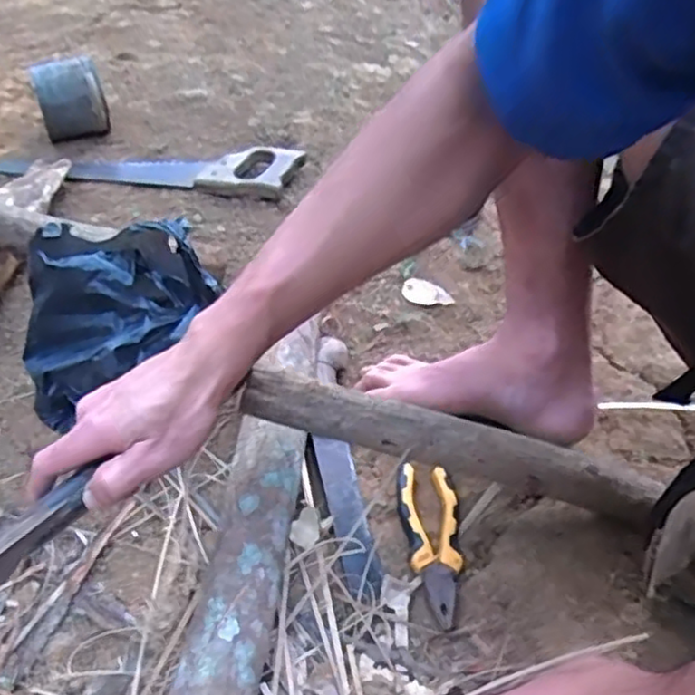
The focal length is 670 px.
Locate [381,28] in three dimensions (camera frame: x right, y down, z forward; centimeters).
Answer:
(4.7, -54.5, 128.6)

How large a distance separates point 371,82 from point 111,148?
41.3cm

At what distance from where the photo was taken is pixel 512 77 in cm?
36.4

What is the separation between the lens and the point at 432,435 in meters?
0.54

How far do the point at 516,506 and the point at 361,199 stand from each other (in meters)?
0.35

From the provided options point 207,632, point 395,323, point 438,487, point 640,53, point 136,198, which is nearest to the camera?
point 640,53

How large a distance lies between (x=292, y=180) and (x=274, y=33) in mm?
423

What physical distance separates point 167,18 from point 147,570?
1.04m

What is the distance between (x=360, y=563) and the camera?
0.54 meters

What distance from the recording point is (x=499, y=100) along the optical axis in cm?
37.5

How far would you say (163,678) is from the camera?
45.2cm

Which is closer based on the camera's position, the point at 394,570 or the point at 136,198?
the point at 394,570

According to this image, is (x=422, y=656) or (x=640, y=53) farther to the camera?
(x=422, y=656)

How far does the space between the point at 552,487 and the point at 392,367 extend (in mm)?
200

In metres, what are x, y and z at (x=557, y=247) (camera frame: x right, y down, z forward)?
(0.161, -0.073, 0.578)

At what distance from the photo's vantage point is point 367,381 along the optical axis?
2.215 ft

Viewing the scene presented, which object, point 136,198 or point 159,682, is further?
point 136,198

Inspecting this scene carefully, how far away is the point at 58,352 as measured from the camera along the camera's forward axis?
60.9 centimetres

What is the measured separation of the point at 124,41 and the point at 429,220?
94.5cm

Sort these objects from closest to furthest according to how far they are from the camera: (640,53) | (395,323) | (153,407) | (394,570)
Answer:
(640,53) < (153,407) < (394,570) < (395,323)

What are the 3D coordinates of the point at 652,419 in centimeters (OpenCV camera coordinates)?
(29.6, 7.9, 71.1)

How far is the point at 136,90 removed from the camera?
3.468 ft

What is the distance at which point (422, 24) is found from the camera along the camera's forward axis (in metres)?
1.34
